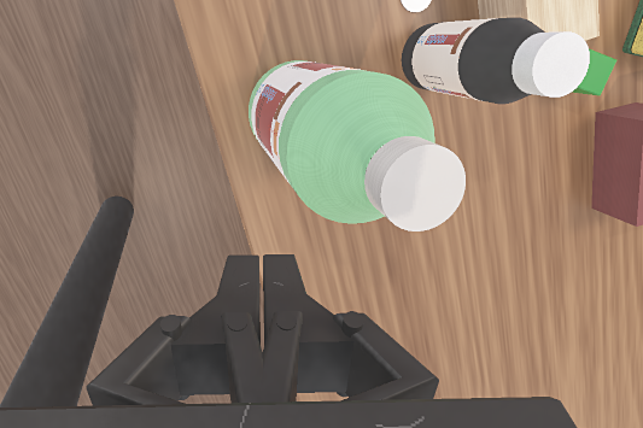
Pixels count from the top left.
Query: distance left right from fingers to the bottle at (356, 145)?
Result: Right by 3.6 centimeters.
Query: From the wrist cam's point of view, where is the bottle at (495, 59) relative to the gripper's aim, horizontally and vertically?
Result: Right by 12.0 centimeters, then up by 2.7 centimeters.
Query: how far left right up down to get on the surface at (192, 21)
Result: Left by 4.1 centimeters, then up by 3.2 centimeters.
